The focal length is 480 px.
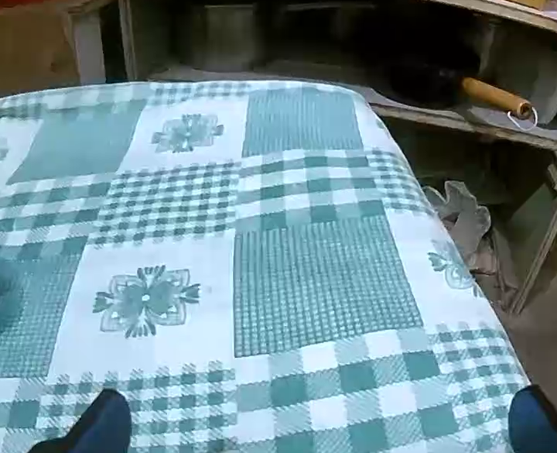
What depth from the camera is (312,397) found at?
169 millimetres

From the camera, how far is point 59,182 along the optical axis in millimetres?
281

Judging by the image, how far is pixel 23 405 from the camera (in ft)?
0.53

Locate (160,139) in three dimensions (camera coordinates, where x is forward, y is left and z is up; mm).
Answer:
(319, 82, 60)

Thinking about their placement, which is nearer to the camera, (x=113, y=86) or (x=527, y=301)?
(x=113, y=86)

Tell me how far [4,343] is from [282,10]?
2.407ft

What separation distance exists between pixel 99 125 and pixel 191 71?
0.48 m

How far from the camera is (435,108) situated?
67.9 cm

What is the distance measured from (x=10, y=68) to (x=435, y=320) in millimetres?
675

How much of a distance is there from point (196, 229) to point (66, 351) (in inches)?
3.67

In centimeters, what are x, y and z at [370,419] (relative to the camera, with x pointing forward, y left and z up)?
(16.0, -3.3, -7.0)

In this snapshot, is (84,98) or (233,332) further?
(84,98)

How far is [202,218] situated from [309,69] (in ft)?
1.97

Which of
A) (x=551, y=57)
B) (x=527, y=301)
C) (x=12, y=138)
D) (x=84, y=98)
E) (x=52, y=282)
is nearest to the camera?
(x=52, y=282)

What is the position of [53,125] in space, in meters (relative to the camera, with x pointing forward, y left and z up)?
(0.326, 0.170, 0.077)

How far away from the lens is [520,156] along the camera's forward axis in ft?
2.67

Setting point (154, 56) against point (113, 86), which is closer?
point (113, 86)

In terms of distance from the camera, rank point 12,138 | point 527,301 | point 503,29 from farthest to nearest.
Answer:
point 527,301, point 503,29, point 12,138

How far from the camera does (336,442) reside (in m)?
0.15

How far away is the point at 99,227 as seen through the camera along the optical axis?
0.811 ft

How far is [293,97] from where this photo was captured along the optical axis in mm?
358

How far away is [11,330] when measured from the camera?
19.0cm

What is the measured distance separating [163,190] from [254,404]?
14.8 cm
